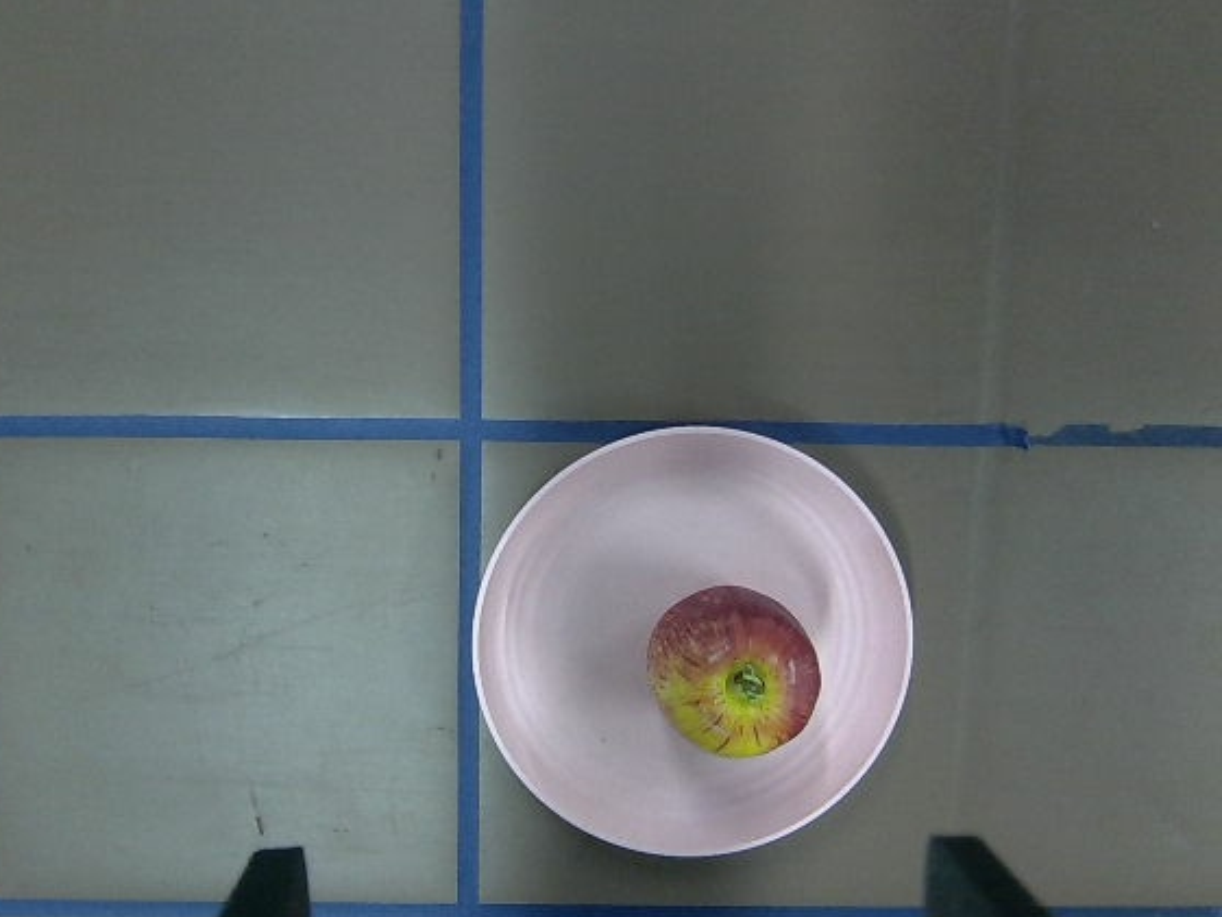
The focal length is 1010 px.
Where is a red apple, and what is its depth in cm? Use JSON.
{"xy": [730, 658], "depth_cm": 41.1}
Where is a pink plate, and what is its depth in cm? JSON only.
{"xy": [667, 512], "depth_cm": 47.0}
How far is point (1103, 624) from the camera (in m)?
0.482
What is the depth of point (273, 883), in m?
0.135
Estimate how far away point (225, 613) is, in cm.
48.0
